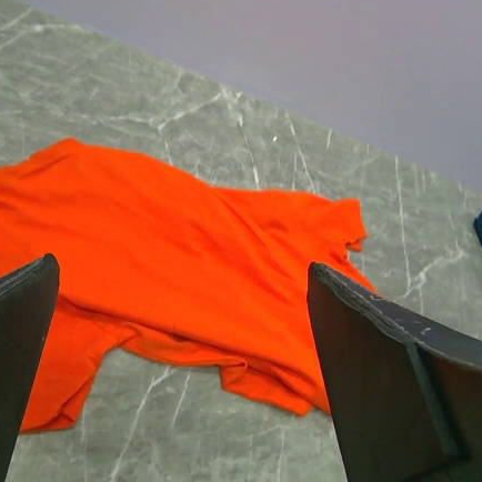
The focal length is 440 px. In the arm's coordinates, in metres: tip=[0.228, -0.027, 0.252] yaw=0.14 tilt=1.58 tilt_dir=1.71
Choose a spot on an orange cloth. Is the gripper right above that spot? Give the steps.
Orange cloth: pixel (183, 270)
Spot straight below the gripper: (53, 432)
Error right in the image ≈ 0.096 m
Error up in the image ≈ 0.163 m
Image right, in the arm's axes = (cos(yaw), sin(yaw)) = (cos(0.14), sin(0.14)) = (0.990, 0.140)
Image up, in the arm's axes = (-sin(yaw), cos(yaw)) = (-0.140, 0.990)
Move = error right × image right + error up × image up = 0.096 × (0.990, 0.140) + 0.163 × (-0.140, 0.990) = (0.072, 0.175) m
Target = tip + move = (0.228, -0.027) + (0.072, 0.175) = (0.300, 0.148) m
Distance to move = √(0.072² + 0.175²) = 0.189 m
Lined up (within 0.02 m)? 0.189 ≥ 0.02, so no
